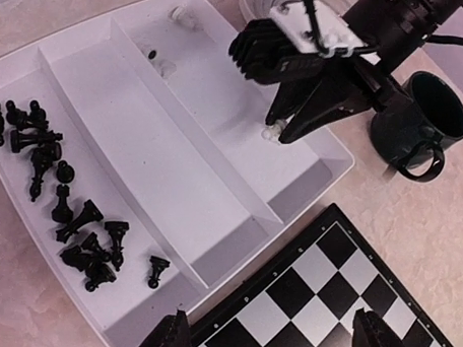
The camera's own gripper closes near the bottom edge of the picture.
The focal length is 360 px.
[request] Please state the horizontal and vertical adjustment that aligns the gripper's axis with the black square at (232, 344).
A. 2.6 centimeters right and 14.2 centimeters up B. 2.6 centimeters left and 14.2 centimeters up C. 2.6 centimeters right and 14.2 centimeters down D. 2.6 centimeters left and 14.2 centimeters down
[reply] D. 2.6 centimeters left and 14.2 centimeters down
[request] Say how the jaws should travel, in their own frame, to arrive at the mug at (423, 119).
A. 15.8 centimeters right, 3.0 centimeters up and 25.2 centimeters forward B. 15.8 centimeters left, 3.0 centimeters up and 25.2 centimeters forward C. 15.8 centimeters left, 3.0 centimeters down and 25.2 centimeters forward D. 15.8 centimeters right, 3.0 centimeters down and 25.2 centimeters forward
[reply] D. 15.8 centimeters right, 3.0 centimeters down and 25.2 centimeters forward
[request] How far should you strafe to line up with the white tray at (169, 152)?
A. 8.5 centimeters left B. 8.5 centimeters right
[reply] A. 8.5 centimeters left
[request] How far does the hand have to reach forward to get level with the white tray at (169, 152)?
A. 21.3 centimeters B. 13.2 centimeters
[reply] A. 21.3 centimeters
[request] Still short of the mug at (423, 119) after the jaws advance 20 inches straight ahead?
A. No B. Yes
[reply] A. No
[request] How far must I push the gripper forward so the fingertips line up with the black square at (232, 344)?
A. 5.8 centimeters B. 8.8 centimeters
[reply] B. 8.8 centimeters
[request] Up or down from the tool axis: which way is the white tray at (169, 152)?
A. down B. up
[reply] A. down
